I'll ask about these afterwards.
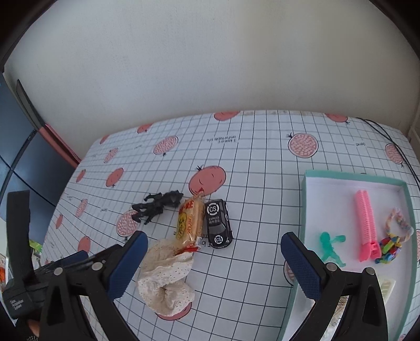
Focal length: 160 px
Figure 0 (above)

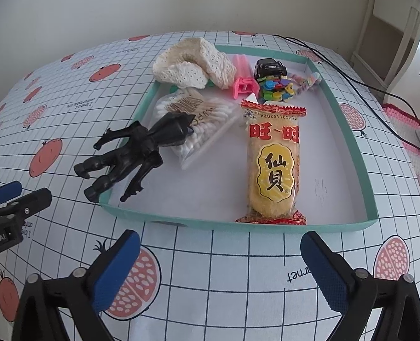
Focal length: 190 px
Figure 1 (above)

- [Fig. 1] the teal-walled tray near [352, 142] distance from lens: 16.4 cm
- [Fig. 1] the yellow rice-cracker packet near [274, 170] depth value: 13.3 cm
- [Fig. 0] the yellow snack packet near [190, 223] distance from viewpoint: 21.3 cm
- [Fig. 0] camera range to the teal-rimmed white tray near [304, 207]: 19.0 cm
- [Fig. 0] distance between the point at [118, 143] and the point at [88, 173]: 17.4 cm
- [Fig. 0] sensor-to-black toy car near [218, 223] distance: 21.3 cm
